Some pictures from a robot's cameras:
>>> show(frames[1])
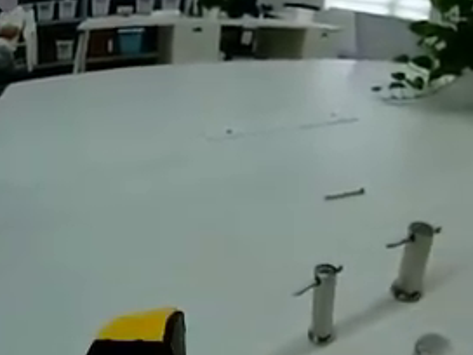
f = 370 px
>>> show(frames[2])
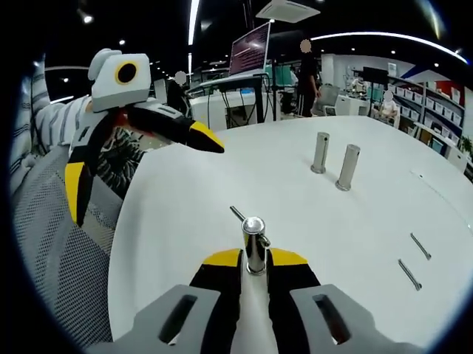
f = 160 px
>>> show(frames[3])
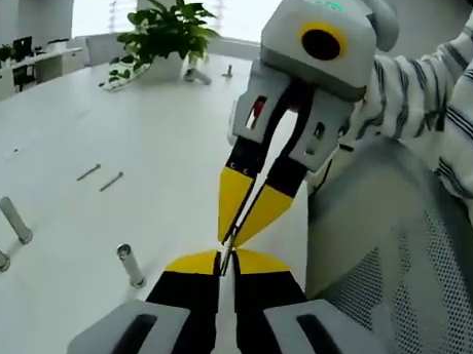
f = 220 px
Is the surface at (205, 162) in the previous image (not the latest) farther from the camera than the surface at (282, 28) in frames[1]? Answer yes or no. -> no
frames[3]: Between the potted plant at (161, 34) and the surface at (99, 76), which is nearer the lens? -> the potted plant at (161, 34)
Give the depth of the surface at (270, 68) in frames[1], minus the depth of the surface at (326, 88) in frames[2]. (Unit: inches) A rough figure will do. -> -33in
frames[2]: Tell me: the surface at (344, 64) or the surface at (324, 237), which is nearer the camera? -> the surface at (324, 237)
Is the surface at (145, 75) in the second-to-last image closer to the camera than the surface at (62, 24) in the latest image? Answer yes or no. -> yes
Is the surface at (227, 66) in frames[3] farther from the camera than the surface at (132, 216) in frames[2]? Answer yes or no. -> yes
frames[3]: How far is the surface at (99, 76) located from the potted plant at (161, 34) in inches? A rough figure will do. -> 15in
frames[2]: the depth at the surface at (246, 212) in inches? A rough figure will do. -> 7in
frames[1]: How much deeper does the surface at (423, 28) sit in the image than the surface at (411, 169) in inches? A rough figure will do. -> 13in
